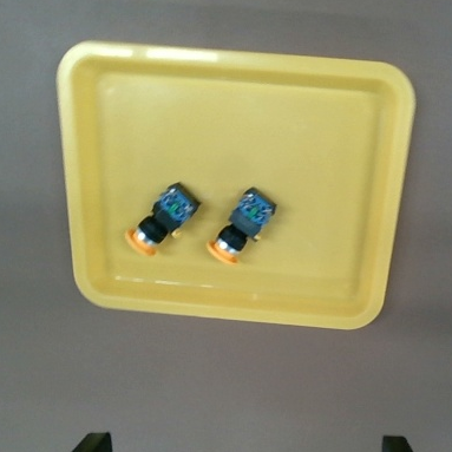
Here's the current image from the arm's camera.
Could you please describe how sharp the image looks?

Slightly soft and grainy

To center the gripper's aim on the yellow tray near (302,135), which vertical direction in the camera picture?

up

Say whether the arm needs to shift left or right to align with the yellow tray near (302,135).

right

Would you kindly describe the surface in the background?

It is a plain, grey surface.

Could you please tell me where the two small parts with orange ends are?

In the yellow tray

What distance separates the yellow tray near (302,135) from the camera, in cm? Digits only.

45.4

